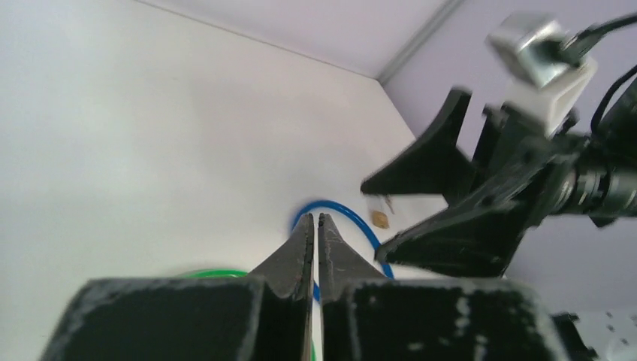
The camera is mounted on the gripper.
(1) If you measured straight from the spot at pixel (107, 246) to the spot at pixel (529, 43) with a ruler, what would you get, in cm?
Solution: Approx. 36.7 cm.
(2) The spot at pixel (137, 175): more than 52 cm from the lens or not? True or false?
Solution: False.
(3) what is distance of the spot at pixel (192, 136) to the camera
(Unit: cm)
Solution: Approx. 43.9 cm.
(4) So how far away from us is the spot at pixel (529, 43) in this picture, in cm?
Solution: Approx. 18.0 cm.
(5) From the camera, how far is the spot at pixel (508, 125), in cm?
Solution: Approx. 21.4 cm.
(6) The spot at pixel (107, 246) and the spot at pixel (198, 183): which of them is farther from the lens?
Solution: The spot at pixel (198, 183).
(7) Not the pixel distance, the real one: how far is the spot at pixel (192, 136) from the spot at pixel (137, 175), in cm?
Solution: Approx. 10.2 cm.
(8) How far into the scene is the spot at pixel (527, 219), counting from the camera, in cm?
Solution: Approx. 18.4 cm.
